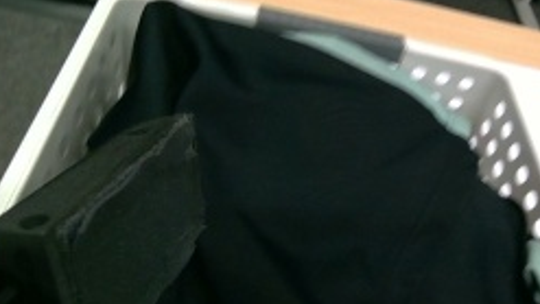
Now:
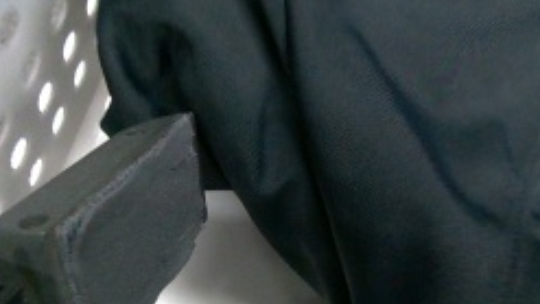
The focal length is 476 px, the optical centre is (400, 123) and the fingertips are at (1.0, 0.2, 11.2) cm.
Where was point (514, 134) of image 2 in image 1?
[373, 254]
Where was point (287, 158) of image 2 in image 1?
out of view
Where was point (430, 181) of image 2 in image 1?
out of view
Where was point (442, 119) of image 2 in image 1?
[313, 256]
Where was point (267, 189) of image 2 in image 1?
out of view
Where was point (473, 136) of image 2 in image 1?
[339, 263]
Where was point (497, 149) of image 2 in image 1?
[357, 269]
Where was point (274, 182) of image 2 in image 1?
out of view
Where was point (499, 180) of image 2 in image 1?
[357, 292]
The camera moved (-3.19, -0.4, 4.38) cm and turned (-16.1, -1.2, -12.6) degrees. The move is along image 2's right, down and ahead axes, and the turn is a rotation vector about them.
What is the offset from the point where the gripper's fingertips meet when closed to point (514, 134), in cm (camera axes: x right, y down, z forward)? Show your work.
In image 1: (373, 254)
Lens distortion: small
With the camera's turn undone = (373, 254) rotated by (16.1, 1.2, 12.6) degrees = (371, 110)
Disparity in x = 371 - 514 = -143 px
Pixels from centre = 371 - 400 = -29 px
Depth = (focal length * move right - pixels from centre * move ahead) / disparity = (476 * (-3.19) - (-29) * 4.38) / (-143) = (-1518.44 - (-127.02)) / (-143) = -1391.42 / (-143) = 9.7 cm
Right of the camera = (x - centre x) * depth / focal length = (514 - 400) * 9.7 / 476 = 2.3 cm
Down from the camera = (y - centre y) * depth / focal length = (134 - 123) * 9.7 / 476 = 0.2 cm
From the fingertips = (right, down, depth) - fingertips = (2.3, 0.2, 9.7) - (1.0, 0.2, 11.2) = (1.3, 0.0, -1.5) cm
Is that point where the fingertips would close? yes
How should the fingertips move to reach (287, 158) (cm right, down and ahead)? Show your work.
In image 1: out of view, so can't triangulate
Depth by eye: about 9.9 cm
Right of the camera = (x - centre x) * depth / focal length = (287 - 400) * 9.9 / 476 = -2.4 cm
Down from the camera = (y - centre y) * depth / focal length = (158 - 123) * 9.9 / 476 = 0.7 cm
From the fingertips = (right, down, depth) - fingertips = (-2.4, 0.7, 9.9) - (1.0, 0.2, 11.2) = (-3.4, 0.5, -1.3) cm
Is that point where the fingertips would close? maybe
